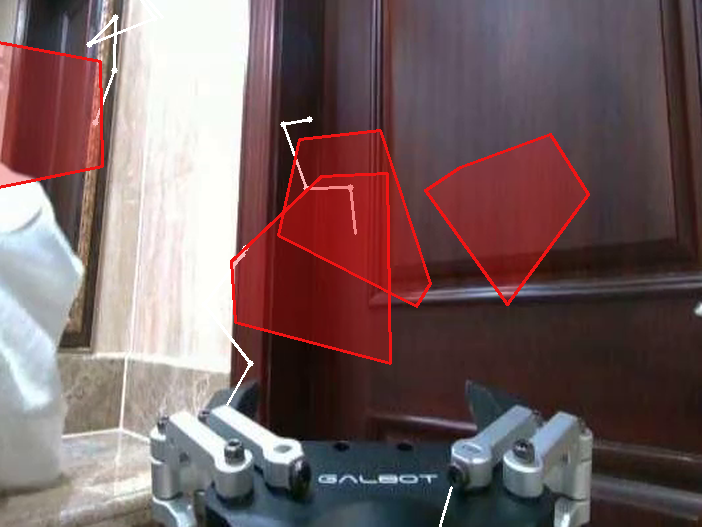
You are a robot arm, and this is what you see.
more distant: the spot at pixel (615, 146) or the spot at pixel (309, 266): the spot at pixel (309, 266)
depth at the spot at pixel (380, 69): 72.7 centimeters
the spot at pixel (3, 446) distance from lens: 51.7 centimeters
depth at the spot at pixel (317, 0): 80.8 centimeters
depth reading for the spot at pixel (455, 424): 57.7 centimeters
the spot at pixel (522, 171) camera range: 56.5 centimeters
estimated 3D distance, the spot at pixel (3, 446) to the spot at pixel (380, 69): 65.6 centimeters
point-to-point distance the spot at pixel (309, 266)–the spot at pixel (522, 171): 35.9 centimeters
